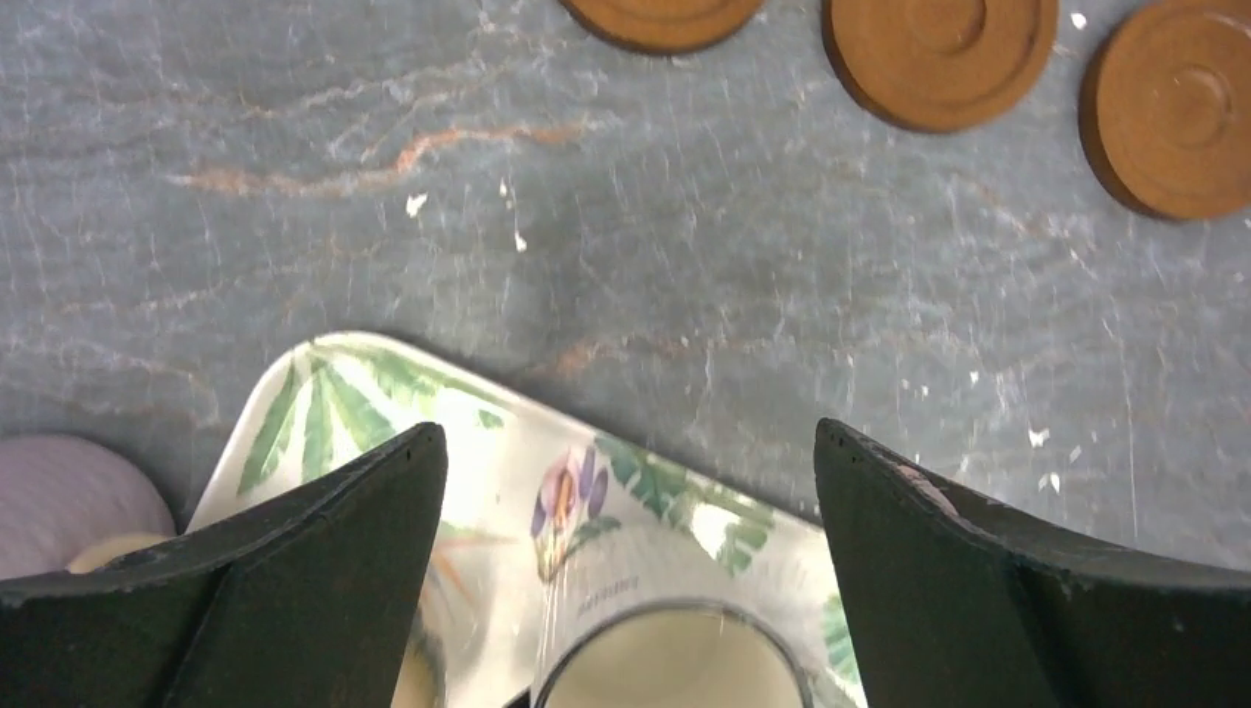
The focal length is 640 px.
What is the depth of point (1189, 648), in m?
0.051
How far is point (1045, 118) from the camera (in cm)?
30.6
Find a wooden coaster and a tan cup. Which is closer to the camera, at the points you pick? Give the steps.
Wooden coaster: pixel (940, 59), depth ≈ 29.0 cm
Tan cup: pixel (658, 642), depth ≈ 19.2 cm
Depths: 19.2 < 29.0
Closer: tan cup
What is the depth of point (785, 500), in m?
0.300
